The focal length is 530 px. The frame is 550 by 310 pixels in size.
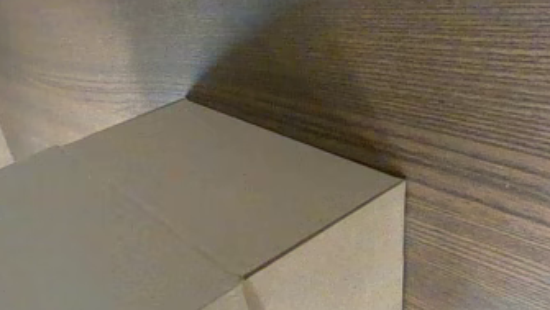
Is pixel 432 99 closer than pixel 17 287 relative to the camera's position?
No

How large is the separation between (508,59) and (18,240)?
220mm

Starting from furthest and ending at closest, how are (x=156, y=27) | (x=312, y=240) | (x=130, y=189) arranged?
1. (x=156, y=27)
2. (x=130, y=189)
3. (x=312, y=240)

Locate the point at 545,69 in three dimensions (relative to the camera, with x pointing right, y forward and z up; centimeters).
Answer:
(9.1, 19.3, 2.9)

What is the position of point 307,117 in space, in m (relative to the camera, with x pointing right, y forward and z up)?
(0.017, 0.295, 0.020)

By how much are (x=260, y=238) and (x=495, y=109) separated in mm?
104

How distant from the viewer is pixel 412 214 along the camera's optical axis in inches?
10.39

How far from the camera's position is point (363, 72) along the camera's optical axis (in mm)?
254

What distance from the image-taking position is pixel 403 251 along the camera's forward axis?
278 millimetres

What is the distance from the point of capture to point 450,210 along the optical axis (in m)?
0.246

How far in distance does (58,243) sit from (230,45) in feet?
0.516

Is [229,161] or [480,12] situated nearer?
[480,12]

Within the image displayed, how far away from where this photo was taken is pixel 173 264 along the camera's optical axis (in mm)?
214

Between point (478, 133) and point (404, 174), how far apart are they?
0.149ft

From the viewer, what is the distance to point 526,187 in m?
0.215

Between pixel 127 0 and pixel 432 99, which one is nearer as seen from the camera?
pixel 432 99

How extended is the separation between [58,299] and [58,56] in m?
0.436

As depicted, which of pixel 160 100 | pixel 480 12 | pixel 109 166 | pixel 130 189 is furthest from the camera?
pixel 160 100

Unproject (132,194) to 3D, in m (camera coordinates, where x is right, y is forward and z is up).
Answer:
(-0.074, 0.267, -0.020)

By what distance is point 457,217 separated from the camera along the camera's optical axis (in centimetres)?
24.4

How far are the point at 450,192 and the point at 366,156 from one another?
0.046 m

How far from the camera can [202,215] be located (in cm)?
24.4

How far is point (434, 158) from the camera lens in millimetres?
242
